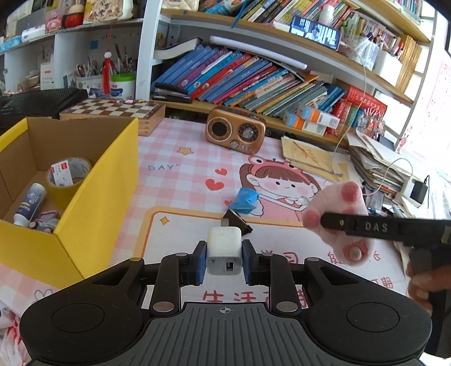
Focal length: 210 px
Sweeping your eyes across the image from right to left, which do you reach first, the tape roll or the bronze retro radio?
the bronze retro radio
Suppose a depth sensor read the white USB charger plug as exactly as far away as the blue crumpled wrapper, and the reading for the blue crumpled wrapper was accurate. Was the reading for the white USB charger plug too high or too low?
too high
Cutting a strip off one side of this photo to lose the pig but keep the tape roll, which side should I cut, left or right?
right
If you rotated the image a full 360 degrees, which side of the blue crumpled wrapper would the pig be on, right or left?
right
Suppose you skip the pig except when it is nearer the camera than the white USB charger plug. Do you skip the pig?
yes
